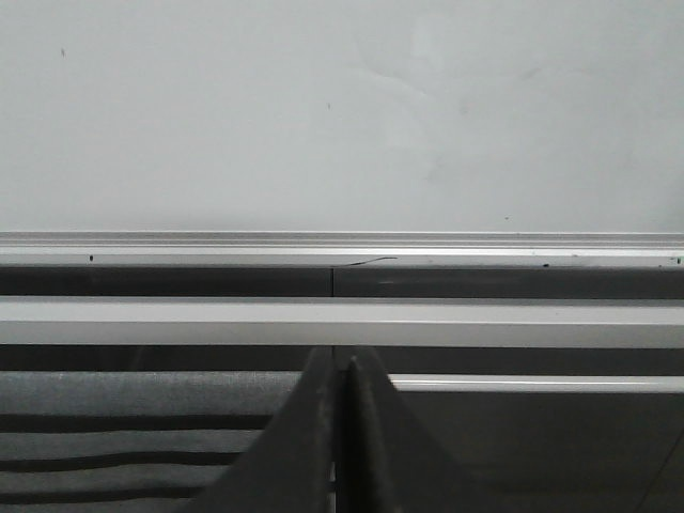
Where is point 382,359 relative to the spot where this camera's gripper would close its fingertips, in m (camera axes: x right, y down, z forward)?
(0.024, 0.041, 0.197)

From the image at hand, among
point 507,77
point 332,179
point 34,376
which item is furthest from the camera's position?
point 34,376

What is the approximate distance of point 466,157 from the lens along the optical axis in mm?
233

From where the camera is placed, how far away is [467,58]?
209 millimetres

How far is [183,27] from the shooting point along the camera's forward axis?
0.678ft

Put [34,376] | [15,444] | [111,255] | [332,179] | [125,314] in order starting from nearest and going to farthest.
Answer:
[332,179]
[111,255]
[125,314]
[34,376]
[15,444]

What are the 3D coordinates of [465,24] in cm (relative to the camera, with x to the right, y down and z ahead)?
(4.7, -8.0, 20.2)

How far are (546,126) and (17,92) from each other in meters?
0.222

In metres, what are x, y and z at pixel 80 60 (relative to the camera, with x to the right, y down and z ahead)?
(-0.105, -0.070, 0.214)

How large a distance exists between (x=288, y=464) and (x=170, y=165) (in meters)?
0.192

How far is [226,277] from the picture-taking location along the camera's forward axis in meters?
0.274

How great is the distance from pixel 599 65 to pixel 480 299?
0.133 meters

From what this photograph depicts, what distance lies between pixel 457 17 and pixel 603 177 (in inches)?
3.90

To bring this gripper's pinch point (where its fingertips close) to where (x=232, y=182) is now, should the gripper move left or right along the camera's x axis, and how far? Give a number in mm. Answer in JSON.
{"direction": "left", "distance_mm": 50}

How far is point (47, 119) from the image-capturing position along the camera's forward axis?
0.228m

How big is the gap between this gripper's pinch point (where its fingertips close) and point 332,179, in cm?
13.7

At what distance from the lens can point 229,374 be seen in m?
0.321

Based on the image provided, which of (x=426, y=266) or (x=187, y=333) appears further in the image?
(x=187, y=333)

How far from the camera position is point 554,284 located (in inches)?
10.93

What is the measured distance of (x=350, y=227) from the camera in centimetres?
25.5

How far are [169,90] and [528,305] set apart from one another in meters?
0.211

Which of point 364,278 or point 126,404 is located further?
point 126,404

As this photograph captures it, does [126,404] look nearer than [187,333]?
No

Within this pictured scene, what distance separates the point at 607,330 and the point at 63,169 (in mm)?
285

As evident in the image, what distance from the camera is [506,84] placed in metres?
0.214

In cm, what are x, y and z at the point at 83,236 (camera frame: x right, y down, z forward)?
(-12.6, 0.1, 25.9)

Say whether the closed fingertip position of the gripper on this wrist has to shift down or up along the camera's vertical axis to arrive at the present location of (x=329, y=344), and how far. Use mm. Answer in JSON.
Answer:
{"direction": "down", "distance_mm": 28}
